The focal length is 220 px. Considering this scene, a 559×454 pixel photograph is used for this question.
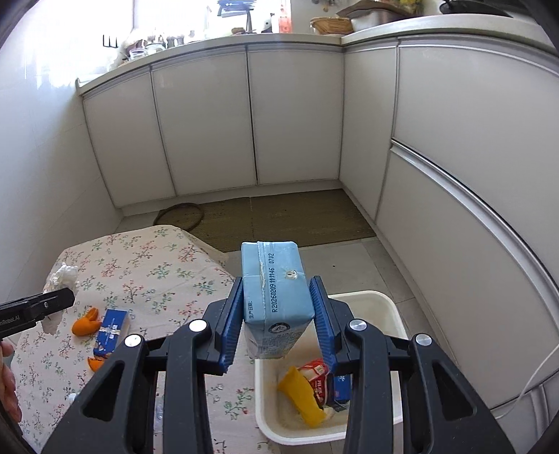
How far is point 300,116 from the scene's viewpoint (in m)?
0.86

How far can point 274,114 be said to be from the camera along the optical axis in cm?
84.4

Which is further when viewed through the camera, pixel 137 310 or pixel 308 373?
pixel 308 373

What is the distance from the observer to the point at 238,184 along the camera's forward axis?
1023mm

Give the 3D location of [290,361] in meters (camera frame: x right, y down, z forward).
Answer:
(0.024, 0.281, 0.402)

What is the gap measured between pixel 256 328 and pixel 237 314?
0.045 ft

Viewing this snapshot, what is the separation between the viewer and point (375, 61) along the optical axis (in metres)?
0.52

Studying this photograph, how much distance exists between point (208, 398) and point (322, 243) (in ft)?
2.26

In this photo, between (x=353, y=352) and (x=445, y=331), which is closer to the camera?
(x=353, y=352)

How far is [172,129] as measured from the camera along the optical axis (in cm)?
80.7

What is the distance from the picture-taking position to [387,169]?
632 mm

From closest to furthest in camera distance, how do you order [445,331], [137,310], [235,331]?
[235,331] → [137,310] → [445,331]

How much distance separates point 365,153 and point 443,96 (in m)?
0.44

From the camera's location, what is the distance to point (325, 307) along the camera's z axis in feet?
0.29

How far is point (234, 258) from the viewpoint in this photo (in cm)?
78.8

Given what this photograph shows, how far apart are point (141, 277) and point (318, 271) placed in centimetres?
53.9

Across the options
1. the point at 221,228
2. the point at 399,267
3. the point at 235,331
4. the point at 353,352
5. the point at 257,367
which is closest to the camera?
the point at 353,352

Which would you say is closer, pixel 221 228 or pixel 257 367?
pixel 257 367

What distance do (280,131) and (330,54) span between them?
0.42m

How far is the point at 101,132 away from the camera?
0.72m

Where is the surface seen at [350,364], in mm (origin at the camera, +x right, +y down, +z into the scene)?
(24, 45, 60)

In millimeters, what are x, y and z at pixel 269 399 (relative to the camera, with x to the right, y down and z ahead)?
(-13, 247, 249)

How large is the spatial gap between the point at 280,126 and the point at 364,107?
0.36m
